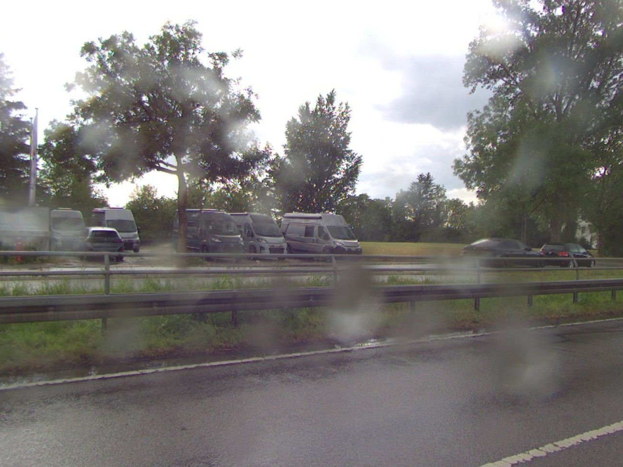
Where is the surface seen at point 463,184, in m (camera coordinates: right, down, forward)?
(12.64, -3.91, 40.57)

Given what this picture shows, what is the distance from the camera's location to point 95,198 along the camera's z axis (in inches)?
2300

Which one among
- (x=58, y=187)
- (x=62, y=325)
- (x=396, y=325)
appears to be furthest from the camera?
(x=58, y=187)

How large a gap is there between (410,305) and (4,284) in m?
7.56

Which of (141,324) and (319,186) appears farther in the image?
(319,186)

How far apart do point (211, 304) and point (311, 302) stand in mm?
1824

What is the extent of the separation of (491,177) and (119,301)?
1391 inches

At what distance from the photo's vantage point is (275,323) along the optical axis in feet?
24.8

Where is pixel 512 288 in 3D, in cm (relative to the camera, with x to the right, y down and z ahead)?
(457, 122, 1109)

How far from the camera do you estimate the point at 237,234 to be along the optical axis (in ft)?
77.1

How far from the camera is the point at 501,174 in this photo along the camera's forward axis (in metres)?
41.4

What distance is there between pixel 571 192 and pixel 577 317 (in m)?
31.5

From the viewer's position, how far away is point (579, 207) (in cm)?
4753

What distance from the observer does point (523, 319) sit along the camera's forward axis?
10.7 metres

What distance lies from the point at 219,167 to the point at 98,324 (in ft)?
50.5

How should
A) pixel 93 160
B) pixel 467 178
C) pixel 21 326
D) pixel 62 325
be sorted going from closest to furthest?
pixel 21 326 < pixel 62 325 < pixel 93 160 < pixel 467 178

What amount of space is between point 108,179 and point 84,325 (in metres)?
18.4

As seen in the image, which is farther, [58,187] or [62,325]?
[58,187]

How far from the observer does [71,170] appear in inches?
794

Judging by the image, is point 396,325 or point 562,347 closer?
point 562,347

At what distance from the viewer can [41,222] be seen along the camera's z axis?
19592 mm

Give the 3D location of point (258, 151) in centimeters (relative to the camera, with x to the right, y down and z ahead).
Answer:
(-231, -340, 2032)

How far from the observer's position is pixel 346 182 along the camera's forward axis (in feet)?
130
